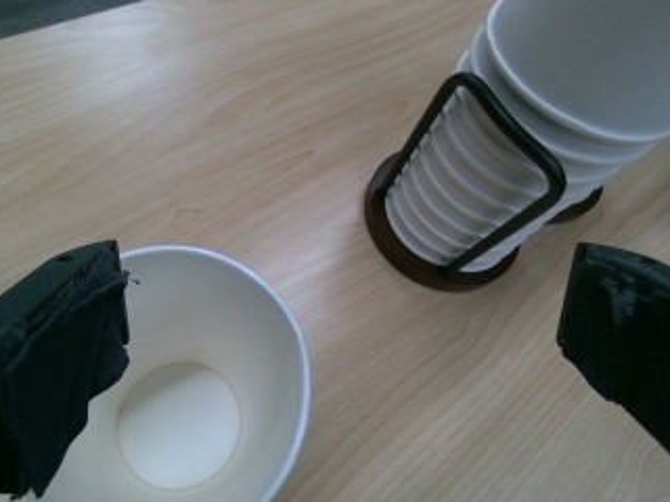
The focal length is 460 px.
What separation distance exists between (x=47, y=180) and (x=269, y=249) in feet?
0.464

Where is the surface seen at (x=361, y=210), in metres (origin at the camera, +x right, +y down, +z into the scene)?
(0.017, -0.027, 0.310)

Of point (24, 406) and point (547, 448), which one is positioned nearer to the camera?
point (24, 406)

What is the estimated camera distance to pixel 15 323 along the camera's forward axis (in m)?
0.059

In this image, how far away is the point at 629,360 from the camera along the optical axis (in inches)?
3.11

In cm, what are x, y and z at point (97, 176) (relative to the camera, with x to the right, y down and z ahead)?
(-14.9, -4.6, 27.1)

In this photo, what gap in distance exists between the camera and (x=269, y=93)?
13.35 inches

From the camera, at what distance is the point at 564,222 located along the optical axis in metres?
0.344

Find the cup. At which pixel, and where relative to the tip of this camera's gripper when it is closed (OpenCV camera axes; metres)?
(197,417), offset (-0.069, 0.082, 0.111)

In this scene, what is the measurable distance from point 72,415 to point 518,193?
0.646 ft

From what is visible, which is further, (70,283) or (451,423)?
(451,423)

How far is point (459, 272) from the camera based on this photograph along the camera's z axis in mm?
287

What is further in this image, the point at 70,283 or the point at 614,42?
the point at 614,42

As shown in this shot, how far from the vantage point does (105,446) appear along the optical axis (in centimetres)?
20.0

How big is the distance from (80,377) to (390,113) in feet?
1.071

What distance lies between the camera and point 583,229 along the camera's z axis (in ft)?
1.156

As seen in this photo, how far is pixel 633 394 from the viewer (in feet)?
0.261

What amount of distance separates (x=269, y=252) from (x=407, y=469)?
14.3 cm
